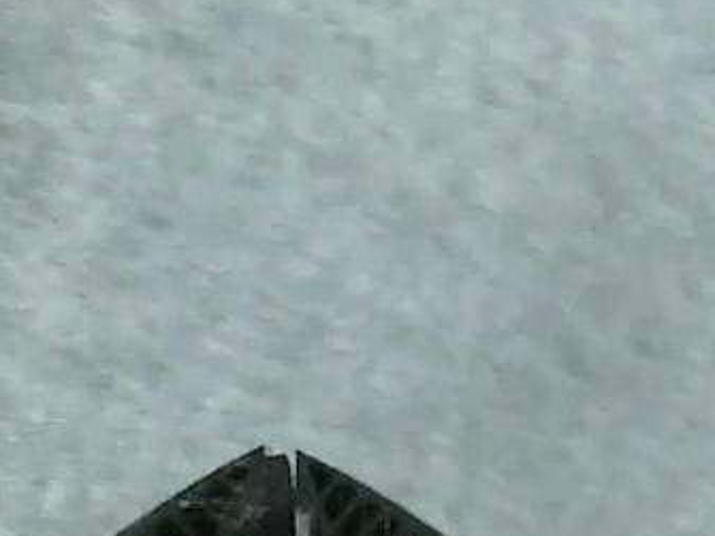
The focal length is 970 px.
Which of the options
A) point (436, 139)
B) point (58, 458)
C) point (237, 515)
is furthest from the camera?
point (436, 139)

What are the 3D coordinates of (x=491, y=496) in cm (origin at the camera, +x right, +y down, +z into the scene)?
(4.6, 7.8, 32.8)

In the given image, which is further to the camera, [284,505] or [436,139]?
[436,139]

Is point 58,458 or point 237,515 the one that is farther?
point 58,458

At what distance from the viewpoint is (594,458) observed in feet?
1.121

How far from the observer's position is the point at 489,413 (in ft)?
1.085

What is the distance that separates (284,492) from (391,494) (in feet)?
0.634

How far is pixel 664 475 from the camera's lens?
1.148 ft

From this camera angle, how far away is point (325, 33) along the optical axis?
1.064 feet

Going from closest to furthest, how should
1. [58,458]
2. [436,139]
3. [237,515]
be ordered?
[237,515] → [58,458] → [436,139]

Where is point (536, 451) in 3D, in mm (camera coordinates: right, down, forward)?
(63, 64, 335)

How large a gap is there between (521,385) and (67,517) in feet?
0.514

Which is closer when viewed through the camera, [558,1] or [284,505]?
[284,505]

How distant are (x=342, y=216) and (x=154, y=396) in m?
0.084

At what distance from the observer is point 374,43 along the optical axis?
32.9cm

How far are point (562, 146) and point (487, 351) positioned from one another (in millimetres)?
78

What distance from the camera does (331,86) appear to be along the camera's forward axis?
32.3cm

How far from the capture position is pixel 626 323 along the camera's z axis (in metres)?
0.351

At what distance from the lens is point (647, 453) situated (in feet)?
1.143

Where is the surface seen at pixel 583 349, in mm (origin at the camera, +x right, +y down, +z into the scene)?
(80, 29, 345)

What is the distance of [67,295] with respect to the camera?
290mm

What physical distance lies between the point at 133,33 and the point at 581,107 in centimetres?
15.7

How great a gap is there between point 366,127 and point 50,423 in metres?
0.139
